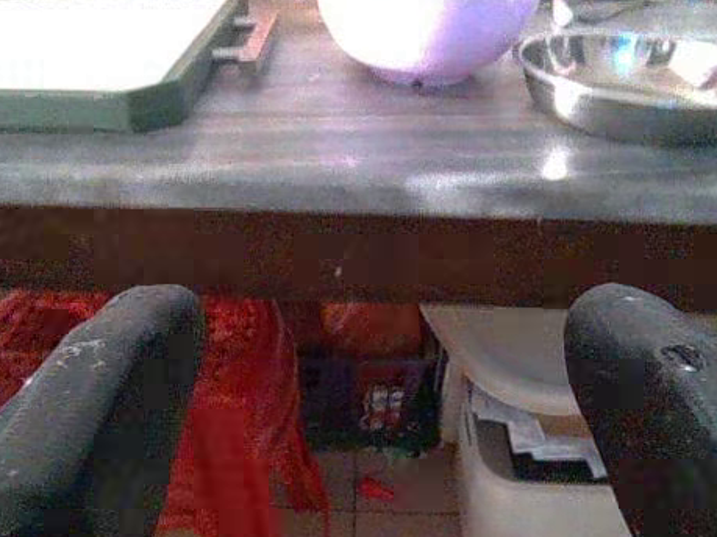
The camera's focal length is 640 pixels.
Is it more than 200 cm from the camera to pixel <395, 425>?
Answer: No.
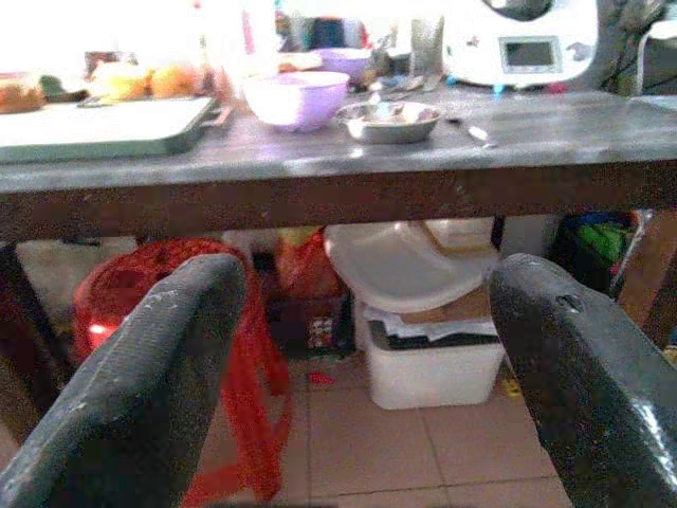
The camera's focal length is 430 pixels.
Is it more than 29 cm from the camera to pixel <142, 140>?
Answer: Yes.
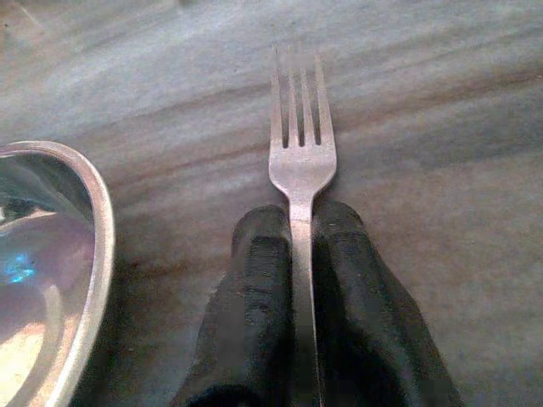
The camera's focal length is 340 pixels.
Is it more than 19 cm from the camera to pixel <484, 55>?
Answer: No.
